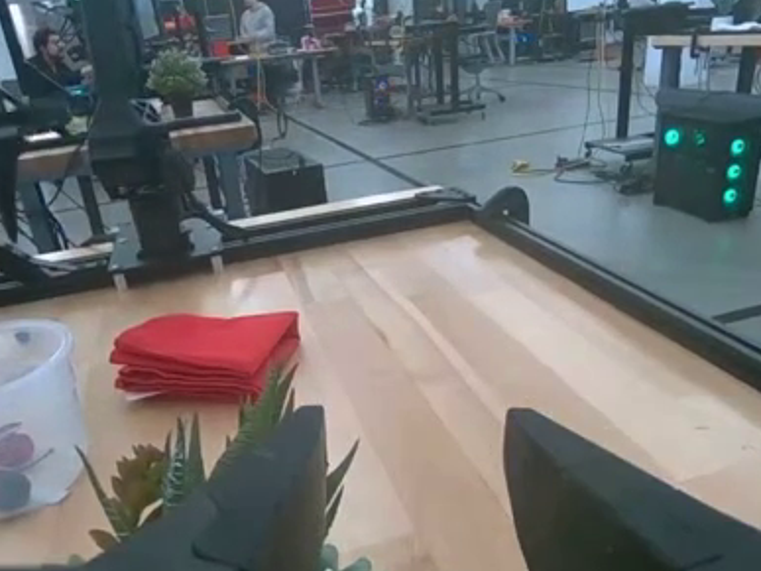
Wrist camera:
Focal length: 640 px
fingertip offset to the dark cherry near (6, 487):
left: 218 mm; down: 154 mm; forward: 217 mm
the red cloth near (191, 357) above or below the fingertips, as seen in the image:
above
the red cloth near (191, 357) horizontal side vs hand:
left
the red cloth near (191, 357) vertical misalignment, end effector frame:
down: 123 mm
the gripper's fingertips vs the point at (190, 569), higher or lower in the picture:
higher
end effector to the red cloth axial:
339 mm
